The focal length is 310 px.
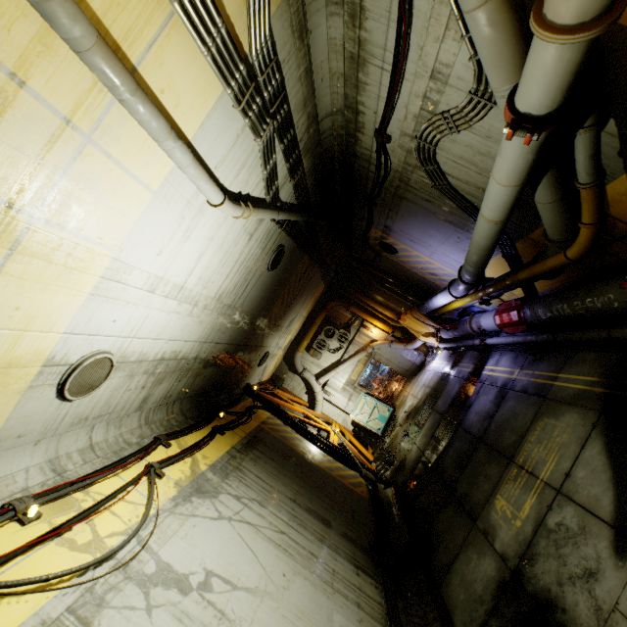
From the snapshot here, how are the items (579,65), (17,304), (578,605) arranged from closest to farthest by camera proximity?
(579,65), (17,304), (578,605)

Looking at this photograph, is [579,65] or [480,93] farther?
[480,93]

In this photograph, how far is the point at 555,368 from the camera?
6.87 m

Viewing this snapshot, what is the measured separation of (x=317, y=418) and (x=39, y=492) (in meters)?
13.5

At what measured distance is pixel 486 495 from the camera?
21.9 ft

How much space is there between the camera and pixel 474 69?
14.3ft

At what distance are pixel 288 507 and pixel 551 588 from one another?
4.90m

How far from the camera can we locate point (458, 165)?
6301mm

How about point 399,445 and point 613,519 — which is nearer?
point 613,519

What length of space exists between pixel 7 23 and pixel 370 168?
23.7 feet

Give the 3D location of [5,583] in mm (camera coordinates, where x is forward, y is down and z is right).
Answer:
(3045, 2621, -2993)

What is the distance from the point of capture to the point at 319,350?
18578 millimetres

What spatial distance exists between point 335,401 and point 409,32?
16600mm

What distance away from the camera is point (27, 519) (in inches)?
149

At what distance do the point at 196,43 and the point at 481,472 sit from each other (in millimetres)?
9172

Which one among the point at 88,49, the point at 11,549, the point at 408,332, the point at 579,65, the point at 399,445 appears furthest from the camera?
the point at 408,332

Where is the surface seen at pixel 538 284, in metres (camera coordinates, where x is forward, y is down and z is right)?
(8.69, -0.80, 6.23)

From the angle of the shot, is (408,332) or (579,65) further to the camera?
(408,332)

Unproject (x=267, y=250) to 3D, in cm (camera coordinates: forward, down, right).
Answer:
(817, -165, -119)

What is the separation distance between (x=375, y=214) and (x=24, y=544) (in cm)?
1041

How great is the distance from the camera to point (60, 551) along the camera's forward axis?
3.71 m

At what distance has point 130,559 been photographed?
3990 millimetres

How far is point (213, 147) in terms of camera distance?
4430mm
